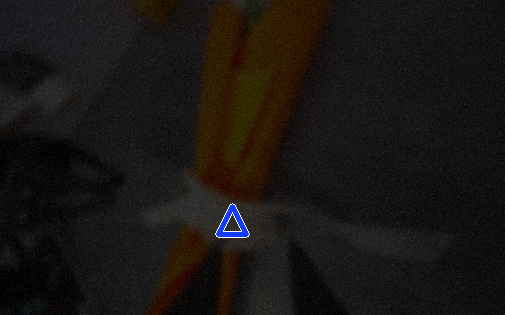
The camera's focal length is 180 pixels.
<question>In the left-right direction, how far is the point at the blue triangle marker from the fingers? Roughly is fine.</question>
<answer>left: 0.02 metres</answer>
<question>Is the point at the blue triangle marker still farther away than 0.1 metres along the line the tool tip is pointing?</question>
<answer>no</answer>
